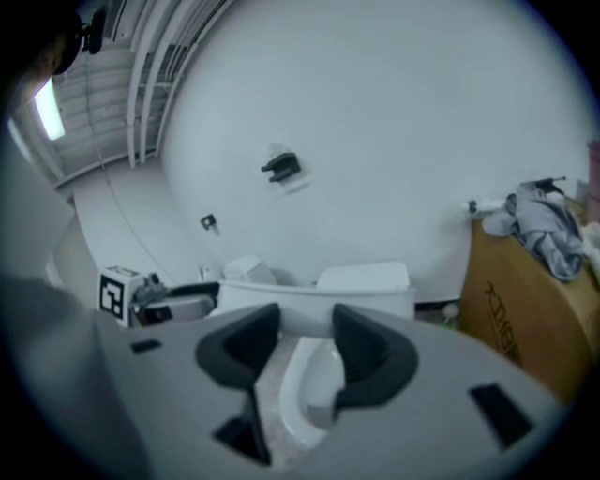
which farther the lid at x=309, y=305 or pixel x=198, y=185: Pixel x=198, y=185
